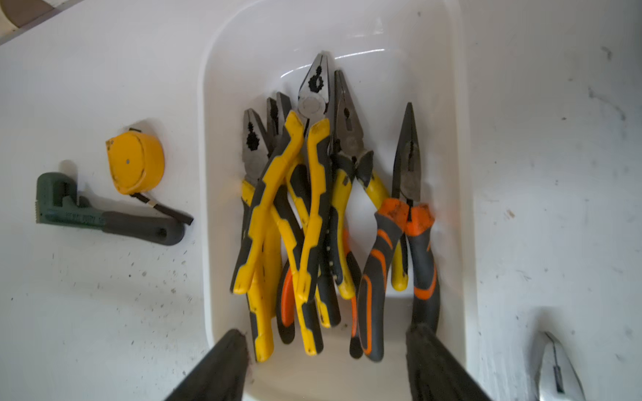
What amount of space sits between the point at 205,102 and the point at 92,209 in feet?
0.712

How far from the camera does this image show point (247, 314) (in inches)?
7.62

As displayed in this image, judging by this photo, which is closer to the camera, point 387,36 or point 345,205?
point 345,205

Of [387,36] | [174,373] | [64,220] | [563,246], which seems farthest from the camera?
[64,220]

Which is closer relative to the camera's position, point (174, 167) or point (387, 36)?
point (387, 36)

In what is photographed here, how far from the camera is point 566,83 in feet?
0.535

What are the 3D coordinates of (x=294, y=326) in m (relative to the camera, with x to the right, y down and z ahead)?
(-0.021, 0.094, 0.196)

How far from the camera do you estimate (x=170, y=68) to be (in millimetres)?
267

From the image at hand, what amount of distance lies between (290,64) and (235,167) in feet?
0.316

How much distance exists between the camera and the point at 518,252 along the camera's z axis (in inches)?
6.63

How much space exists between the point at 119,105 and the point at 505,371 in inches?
17.23

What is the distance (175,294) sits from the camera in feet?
0.843

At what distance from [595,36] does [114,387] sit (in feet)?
1.722

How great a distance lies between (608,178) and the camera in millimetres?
155

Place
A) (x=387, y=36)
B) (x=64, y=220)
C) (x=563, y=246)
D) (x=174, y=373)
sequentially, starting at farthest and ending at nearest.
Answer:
(x=64, y=220), (x=174, y=373), (x=387, y=36), (x=563, y=246)

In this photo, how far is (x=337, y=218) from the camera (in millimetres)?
172

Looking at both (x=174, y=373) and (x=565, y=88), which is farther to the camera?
(x=174, y=373)

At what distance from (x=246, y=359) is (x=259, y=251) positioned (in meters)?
0.075

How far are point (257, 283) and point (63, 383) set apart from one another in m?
0.349

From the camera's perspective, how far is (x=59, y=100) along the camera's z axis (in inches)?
12.77

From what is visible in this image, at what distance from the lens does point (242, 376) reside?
0.093 metres

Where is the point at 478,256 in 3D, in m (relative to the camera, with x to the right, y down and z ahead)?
(0.112, 0.037, 0.176)

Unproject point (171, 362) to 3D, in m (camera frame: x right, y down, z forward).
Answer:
(-0.158, 0.159, 0.257)
